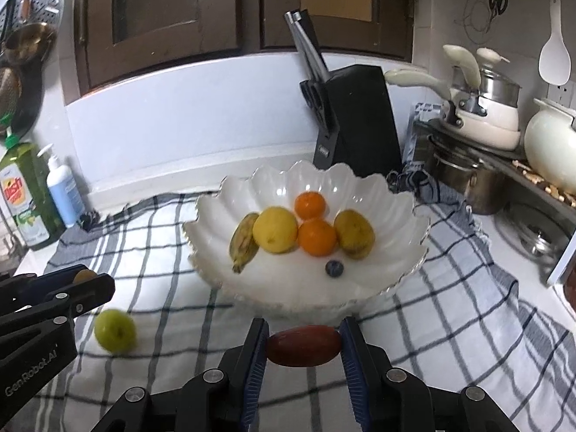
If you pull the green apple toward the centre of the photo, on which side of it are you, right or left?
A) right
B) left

A

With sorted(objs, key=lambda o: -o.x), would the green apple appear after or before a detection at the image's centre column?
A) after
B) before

A

